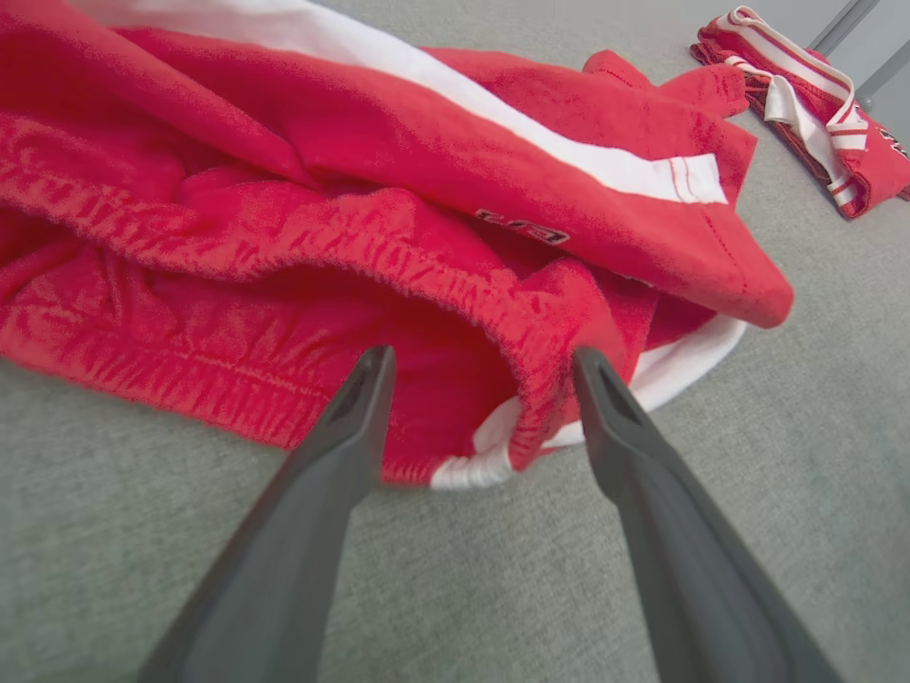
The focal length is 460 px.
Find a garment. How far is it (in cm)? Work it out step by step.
Location: (801, 93)
Opposite edges: (782, 138), (846, 77)
Size in the image = √((846 - 782)² + (138 - 77)²) = 88 px
Actual size ≈ 5.9 cm
Depth = focal length · actual size / size in the image = 460 · 5.9 / 88 = 30.8 cm
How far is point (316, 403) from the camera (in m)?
0.120
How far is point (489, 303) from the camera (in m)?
0.100
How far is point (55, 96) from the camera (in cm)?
10.7
